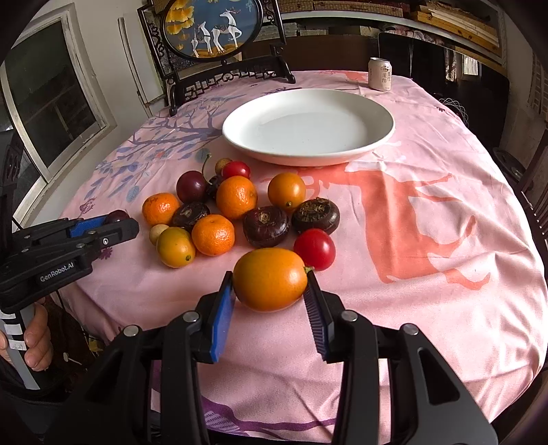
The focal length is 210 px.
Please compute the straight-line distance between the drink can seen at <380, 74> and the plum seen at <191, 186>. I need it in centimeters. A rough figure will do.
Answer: 52 cm.
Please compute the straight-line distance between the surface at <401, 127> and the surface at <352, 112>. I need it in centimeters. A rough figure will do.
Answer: 9 cm.
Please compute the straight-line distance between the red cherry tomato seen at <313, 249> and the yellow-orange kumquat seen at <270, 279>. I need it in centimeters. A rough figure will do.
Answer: 6 cm.
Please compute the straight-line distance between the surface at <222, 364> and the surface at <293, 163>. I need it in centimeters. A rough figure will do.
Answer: 20 cm.
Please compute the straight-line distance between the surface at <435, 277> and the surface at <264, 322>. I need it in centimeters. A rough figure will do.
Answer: 13 cm.
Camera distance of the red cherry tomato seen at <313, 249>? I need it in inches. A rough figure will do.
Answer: 6 in.
